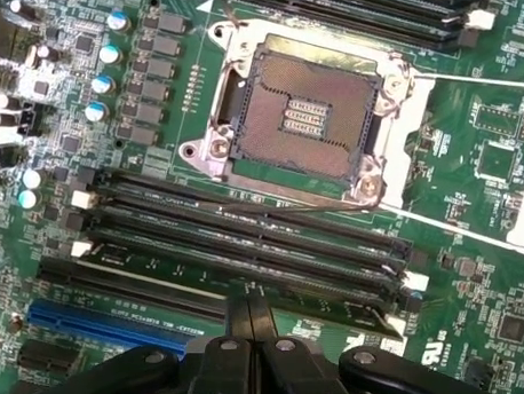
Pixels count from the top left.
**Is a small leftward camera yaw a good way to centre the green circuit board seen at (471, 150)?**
No.

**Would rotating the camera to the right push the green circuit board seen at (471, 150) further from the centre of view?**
No.

